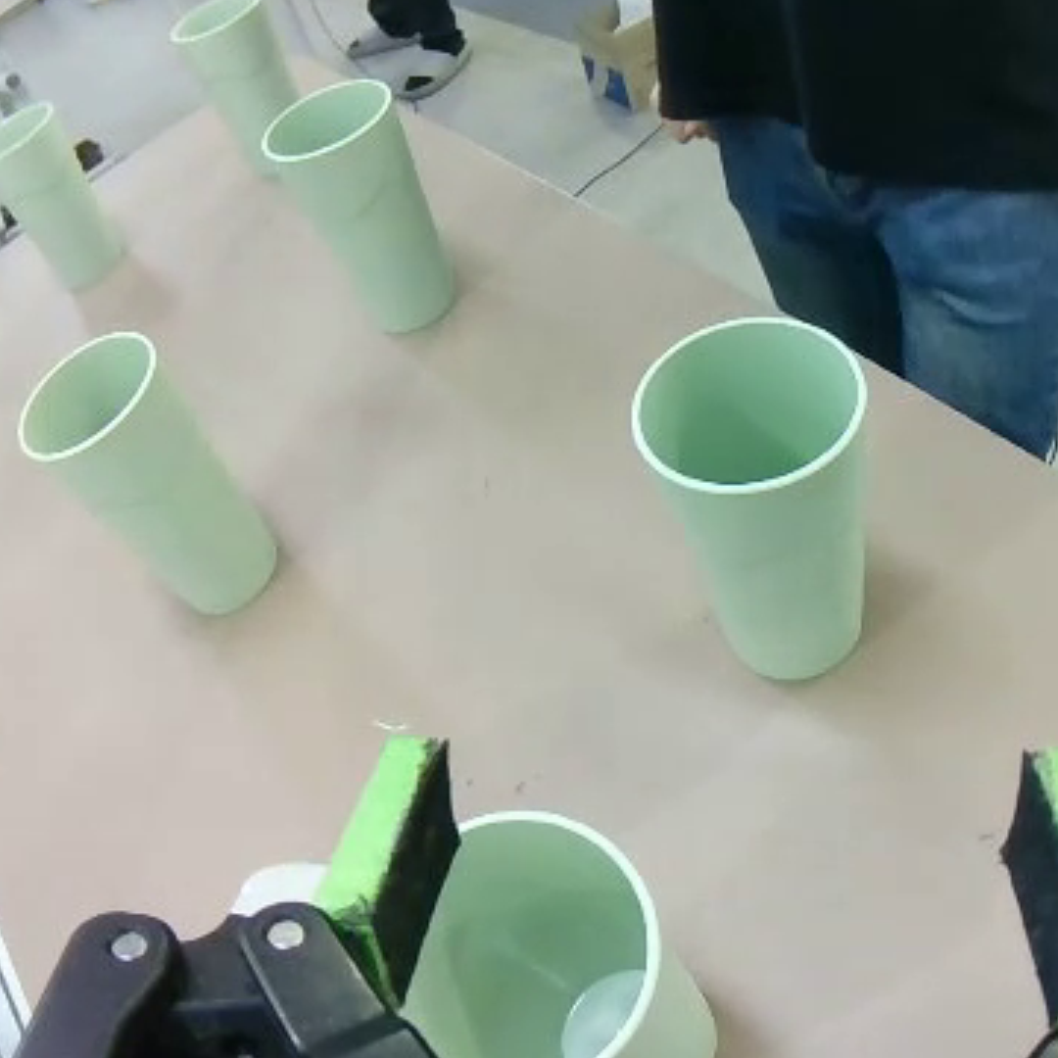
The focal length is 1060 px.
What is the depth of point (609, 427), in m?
0.626
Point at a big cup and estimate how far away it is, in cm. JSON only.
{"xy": [339, 154], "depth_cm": 60.2}
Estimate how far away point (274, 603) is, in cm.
59.2
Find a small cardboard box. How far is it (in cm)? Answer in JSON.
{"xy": [618, 54], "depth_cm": 235.1}
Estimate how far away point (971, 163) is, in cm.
71.6
